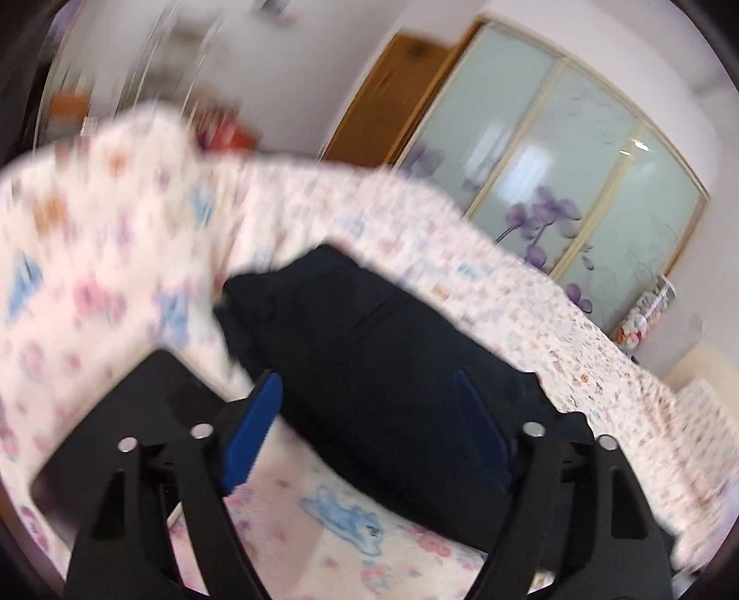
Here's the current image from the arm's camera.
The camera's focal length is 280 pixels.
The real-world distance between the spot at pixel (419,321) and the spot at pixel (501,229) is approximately 2051 mm.
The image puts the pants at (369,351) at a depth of 220 mm.
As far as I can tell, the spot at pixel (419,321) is 279 mm from the camera.
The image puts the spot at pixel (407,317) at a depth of 272 mm.
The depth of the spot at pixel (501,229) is 1985 mm.
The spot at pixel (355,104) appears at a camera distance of 2565 mm.
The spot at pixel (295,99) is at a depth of 2025 mm.
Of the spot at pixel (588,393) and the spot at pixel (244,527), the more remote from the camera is the spot at pixel (588,393).
